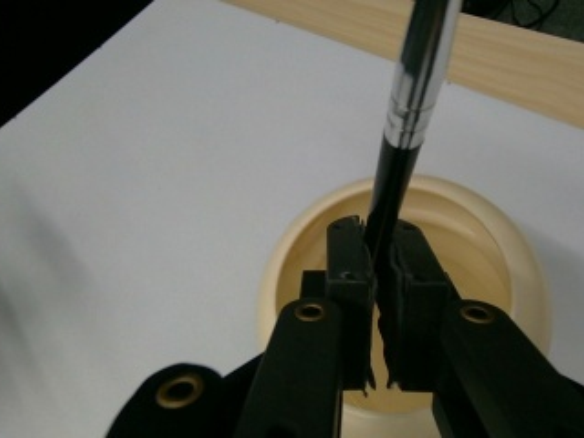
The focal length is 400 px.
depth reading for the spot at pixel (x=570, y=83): 28 cm
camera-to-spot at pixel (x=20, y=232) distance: 38 cm
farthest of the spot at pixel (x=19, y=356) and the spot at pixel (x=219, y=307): the spot at pixel (x=19, y=356)
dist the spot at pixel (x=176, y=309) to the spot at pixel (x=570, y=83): 33 cm
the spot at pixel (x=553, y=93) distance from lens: 28 cm
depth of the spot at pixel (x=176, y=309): 28 cm
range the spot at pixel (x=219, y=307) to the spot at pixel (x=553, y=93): 29 cm
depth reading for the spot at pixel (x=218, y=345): 25 cm
